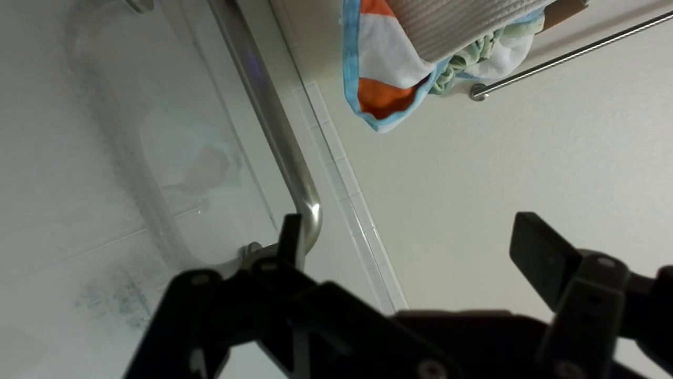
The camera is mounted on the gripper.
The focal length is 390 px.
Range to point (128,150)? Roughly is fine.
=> about 27 centimeters
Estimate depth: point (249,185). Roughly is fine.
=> about 35 centimeters
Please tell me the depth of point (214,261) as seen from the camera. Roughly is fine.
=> about 28 centimeters
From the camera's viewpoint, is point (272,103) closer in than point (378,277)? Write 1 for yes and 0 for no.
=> 1
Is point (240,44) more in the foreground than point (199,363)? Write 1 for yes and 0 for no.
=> 0
